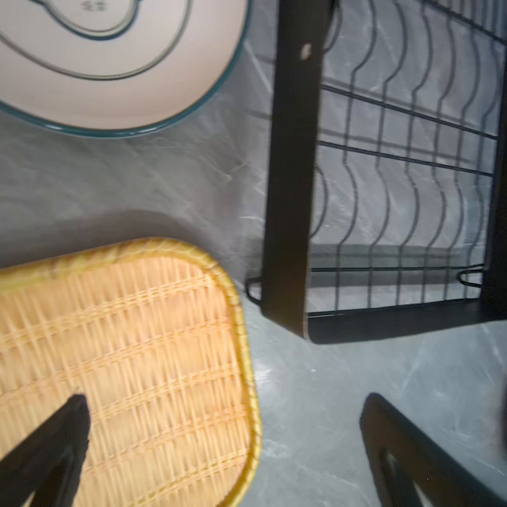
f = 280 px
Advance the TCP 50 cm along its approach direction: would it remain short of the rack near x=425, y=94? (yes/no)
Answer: no
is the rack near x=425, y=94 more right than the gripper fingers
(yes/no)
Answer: yes
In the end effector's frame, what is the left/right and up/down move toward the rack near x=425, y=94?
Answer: right 19.4 cm, up 9.0 cm
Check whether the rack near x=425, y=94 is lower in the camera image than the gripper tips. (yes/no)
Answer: no
